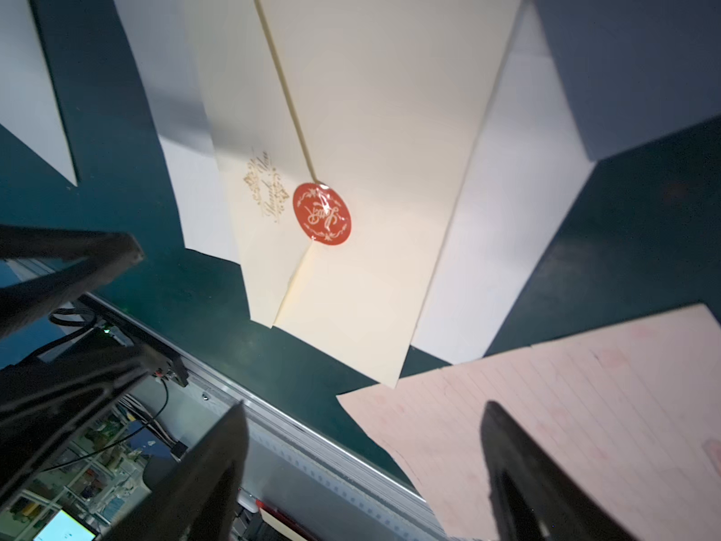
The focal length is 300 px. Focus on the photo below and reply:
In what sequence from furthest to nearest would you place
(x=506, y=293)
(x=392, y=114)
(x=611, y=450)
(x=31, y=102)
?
(x=31, y=102)
(x=611, y=450)
(x=506, y=293)
(x=392, y=114)

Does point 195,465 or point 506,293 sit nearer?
point 195,465

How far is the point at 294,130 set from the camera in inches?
4.66

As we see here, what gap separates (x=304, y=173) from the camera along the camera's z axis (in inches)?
5.06

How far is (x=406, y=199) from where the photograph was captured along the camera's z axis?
0.12 metres

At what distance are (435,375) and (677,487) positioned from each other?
0.359 feet

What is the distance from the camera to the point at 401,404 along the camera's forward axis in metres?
0.20

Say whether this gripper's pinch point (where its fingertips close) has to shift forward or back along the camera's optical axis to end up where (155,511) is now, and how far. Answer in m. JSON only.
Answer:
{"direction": "back", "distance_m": 0.032}

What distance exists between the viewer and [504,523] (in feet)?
0.28

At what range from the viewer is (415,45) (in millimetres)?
85

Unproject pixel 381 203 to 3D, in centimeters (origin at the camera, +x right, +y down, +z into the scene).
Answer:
(0.8, -2.6, 12.2)

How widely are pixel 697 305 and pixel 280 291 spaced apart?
180 millimetres

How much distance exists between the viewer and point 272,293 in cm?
19.5

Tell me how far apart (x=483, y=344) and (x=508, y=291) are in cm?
3.2

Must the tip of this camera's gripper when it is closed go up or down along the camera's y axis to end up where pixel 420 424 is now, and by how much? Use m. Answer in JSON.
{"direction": "down", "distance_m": 0.049}

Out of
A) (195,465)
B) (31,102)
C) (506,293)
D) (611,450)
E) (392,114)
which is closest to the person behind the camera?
(195,465)

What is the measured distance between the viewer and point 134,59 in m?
0.14

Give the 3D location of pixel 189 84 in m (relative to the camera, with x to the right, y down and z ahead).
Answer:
(-0.075, -0.077, 0.129)

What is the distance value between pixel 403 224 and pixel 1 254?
14.5cm

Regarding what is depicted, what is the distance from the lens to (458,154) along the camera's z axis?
9.9 cm

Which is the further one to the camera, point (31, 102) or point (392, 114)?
point (31, 102)

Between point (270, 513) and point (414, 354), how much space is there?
0.67 m

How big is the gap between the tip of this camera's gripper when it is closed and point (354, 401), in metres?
0.14

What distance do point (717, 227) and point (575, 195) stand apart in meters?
0.03

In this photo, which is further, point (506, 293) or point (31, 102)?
point (31, 102)

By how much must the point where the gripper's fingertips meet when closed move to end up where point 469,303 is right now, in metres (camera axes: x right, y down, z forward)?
(0.047, -0.032, 0.035)

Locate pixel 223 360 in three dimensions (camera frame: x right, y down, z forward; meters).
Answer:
(-0.136, 0.082, 0.306)
